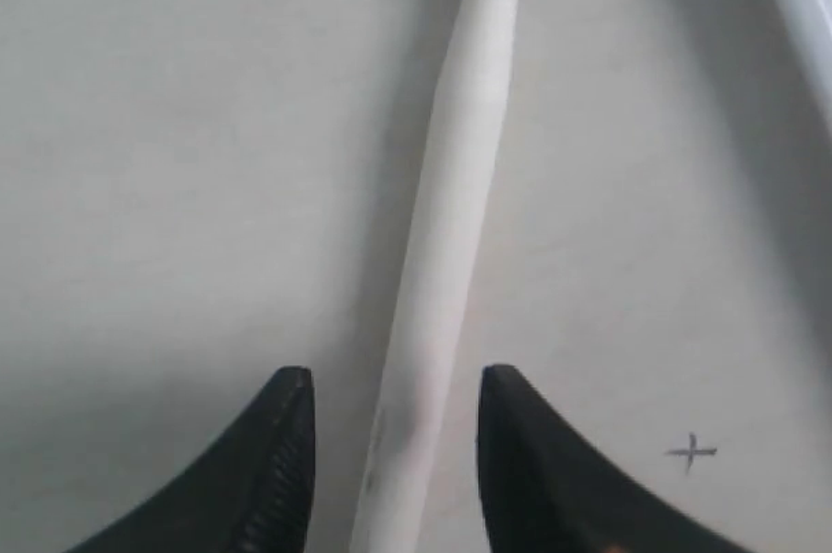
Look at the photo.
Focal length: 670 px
Lateral offset direction of the stick at [454, 227] relative to the TCP: left or right? Return JSON.
Answer:
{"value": "right"}
As viewed from the wrist camera, by how much is the stick at [454, 227] above or below the gripper's line (inches)? Return JSON. Positive means down.
Answer:
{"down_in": -1.0}
For this image, determine the depth of the stick at [454, 227]. [inches] Return JSON.
Answer:
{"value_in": 5.4}
